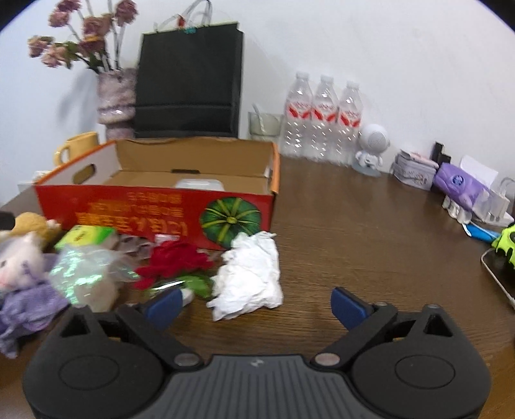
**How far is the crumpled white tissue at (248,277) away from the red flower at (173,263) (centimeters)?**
5.8 cm

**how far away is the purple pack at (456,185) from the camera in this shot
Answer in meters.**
0.386 m

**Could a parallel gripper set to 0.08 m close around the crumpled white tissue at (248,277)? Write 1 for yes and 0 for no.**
1

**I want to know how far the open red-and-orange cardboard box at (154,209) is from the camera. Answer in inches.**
8.9 in

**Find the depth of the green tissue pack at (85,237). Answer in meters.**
0.217 m

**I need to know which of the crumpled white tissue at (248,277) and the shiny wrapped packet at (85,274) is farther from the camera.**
the crumpled white tissue

